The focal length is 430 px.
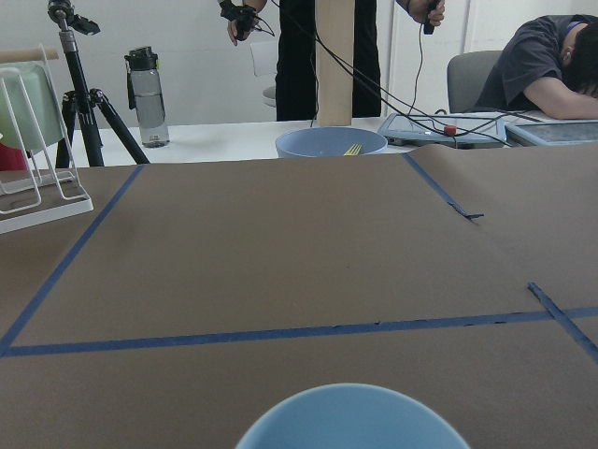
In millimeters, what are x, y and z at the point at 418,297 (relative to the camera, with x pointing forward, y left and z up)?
(348, -95, -57)

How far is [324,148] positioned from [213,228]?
42.9 centimetres

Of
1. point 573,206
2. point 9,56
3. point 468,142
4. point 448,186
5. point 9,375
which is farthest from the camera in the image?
point 468,142

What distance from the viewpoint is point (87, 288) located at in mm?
368

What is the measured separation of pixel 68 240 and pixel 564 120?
1.316 metres

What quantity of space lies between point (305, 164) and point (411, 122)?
0.591 m

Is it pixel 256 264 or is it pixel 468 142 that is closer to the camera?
pixel 256 264

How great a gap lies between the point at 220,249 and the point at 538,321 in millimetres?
277

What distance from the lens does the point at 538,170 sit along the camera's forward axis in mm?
594

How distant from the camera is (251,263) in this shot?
1.310 feet

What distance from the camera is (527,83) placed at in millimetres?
1294

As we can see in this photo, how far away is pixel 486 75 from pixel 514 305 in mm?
1589

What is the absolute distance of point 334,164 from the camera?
637 millimetres

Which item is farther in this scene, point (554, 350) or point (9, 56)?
point (9, 56)

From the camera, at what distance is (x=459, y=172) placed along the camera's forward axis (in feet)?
1.946

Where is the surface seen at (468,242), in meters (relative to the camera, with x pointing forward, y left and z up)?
(0.424, -0.165, -0.015)

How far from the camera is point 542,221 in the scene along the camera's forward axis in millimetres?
461

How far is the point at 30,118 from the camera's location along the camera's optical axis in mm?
477

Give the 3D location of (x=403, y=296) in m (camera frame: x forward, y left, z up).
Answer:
(0.348, -0.083, -0.056)

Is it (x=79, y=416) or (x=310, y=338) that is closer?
(x=79, y=416)

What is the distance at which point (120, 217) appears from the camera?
0.493 m

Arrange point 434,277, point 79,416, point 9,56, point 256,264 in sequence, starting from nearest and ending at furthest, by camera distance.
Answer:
point 79,416 < point 434,277 < point 256,264 < point 9,56

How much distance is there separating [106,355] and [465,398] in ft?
0.767
